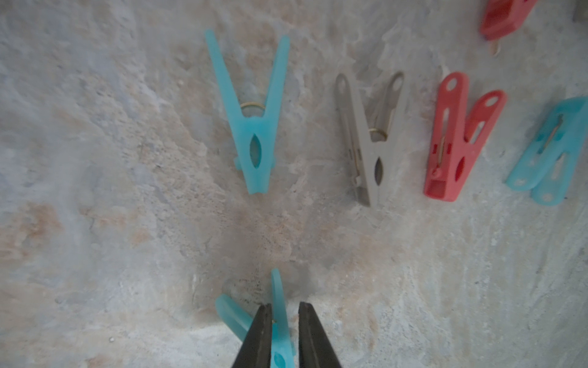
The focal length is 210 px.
### How far should I advance the hand so its fingertips are level with the red clothespin at x=460, y=136?
Approx. 0.036 metres.

### In the image from the wrist camera, what shift lines the gripper up on the red clothespin at x=460, y=136?
Translate 0.082 metres to the right and 0.068 metres up.

